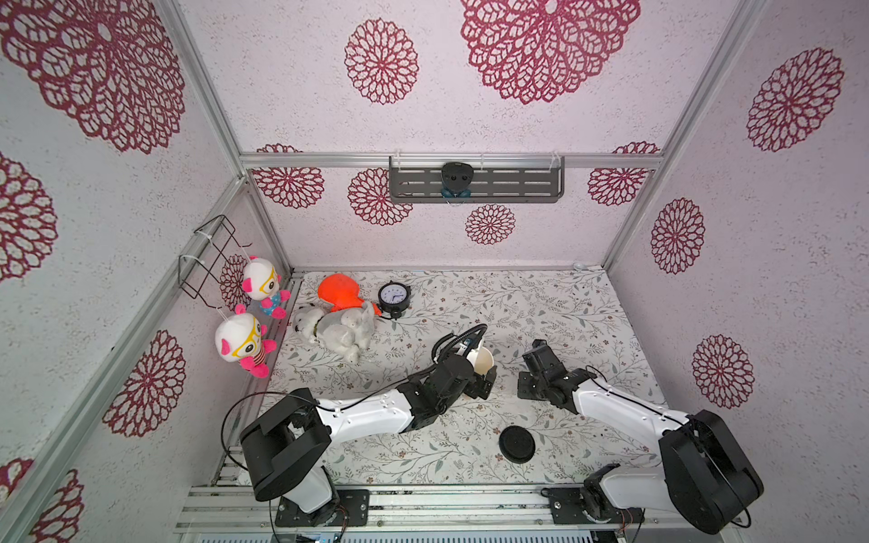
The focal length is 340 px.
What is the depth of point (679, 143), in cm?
89.5
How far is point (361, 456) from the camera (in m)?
0.830
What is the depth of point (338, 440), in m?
0.493
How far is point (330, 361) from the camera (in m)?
1.002
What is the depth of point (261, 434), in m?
0.464
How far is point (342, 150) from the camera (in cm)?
94.0
